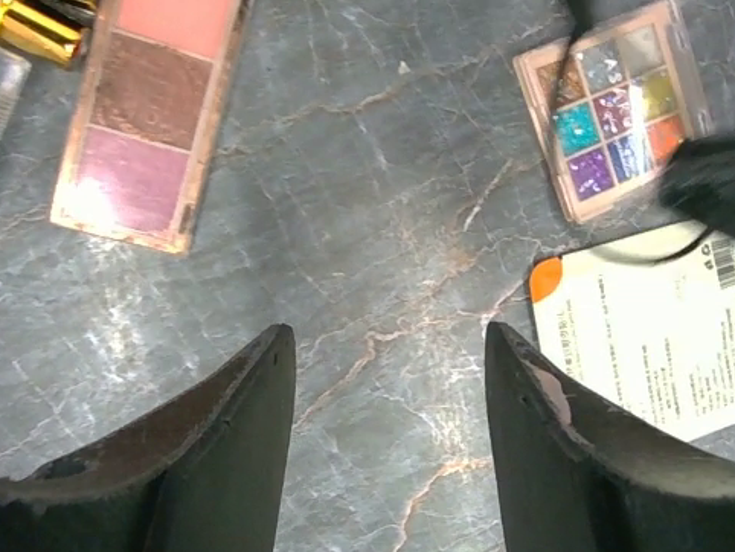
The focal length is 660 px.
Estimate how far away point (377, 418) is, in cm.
26.7
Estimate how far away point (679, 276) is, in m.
0.288
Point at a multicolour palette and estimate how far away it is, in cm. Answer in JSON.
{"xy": [630, 99], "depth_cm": 26.8}
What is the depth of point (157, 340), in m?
0.242
